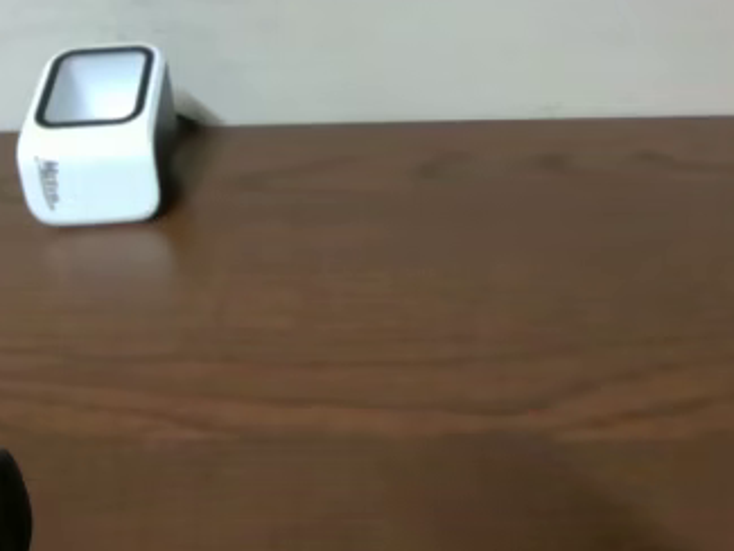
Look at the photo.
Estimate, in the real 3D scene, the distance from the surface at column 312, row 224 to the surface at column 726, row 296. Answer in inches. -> 9.7 inches
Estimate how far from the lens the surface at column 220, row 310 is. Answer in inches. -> 15.9 inches
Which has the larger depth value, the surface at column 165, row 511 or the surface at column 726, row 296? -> the surface at column 726, row 296
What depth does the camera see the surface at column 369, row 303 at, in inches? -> 15.8 inches
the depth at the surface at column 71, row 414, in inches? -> 13.6 inches
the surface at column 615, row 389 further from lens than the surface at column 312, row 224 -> no
